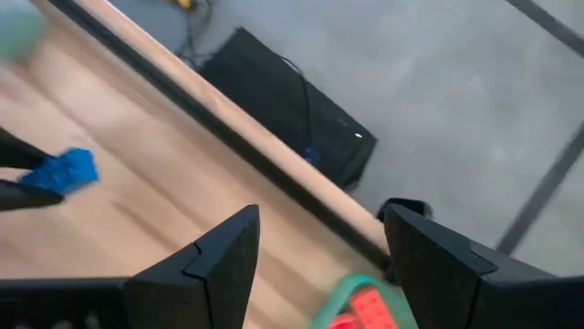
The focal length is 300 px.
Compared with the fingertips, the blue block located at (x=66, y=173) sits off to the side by 8.8 in to the left.
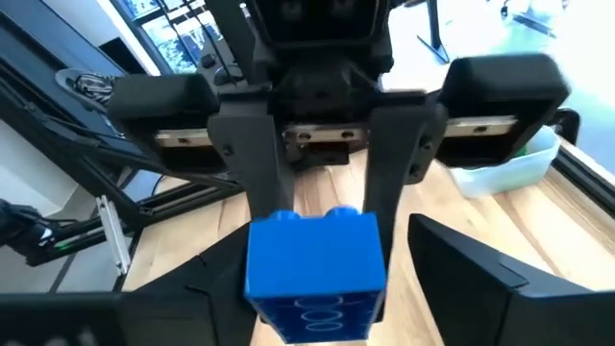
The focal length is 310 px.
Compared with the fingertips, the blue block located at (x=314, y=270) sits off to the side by 0.4 in to the left.
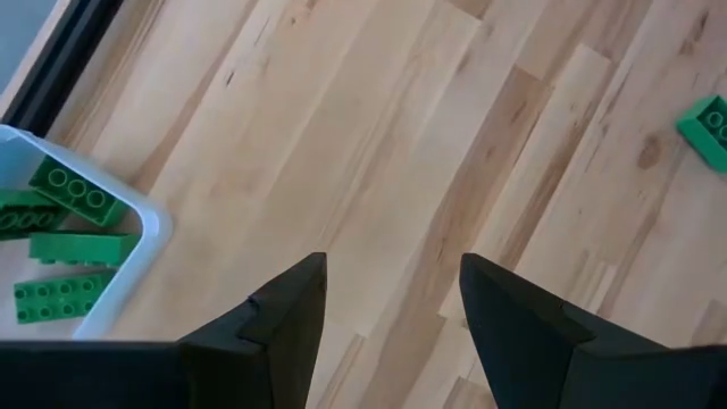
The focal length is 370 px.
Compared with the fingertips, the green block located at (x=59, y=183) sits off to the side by 9.8 in to the left.
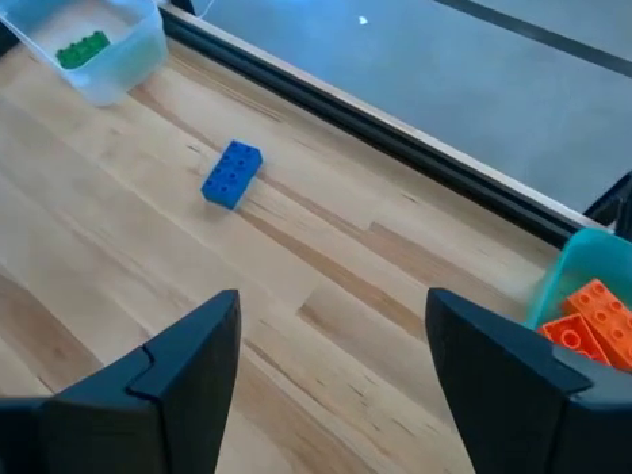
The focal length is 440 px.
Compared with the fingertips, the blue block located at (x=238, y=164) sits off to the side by 2.7 in to the left.
